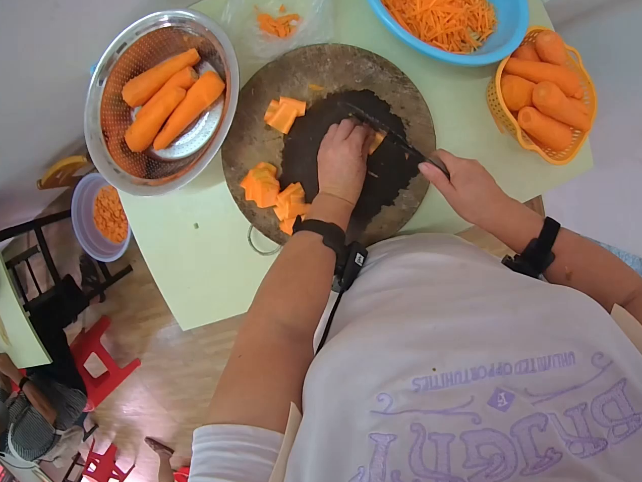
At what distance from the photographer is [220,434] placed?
179mm

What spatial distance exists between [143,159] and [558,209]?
4.200 feet

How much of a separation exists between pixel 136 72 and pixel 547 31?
75.4cm

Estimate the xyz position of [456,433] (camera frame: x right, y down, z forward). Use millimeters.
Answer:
(73, 114, 141)

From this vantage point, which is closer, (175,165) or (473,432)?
(473,432)

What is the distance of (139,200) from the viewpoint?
53.0cm

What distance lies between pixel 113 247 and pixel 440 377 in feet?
3.890

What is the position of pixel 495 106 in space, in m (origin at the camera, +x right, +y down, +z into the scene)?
(0.300, -0.229, 0.437)

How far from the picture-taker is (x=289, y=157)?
0.470 m

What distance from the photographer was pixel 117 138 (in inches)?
17.70

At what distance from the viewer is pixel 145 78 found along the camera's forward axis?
420mm

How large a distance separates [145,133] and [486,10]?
0.644 meters

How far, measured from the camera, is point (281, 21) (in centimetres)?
42.6

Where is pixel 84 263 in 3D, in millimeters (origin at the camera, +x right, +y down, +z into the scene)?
(-1199, 153, 1222)

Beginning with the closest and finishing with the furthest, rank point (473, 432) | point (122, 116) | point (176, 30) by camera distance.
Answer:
point (473, 432), point (176, 30), point (122, 116)

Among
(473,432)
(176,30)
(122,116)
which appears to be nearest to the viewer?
(473,432)

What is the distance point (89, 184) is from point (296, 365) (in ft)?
3.479

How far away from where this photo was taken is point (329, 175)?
0.427m

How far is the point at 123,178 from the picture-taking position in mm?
419

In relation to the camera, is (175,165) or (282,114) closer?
(282,114)

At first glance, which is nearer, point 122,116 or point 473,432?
point 473,432

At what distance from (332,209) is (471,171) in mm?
188

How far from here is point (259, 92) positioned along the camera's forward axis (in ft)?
1.439
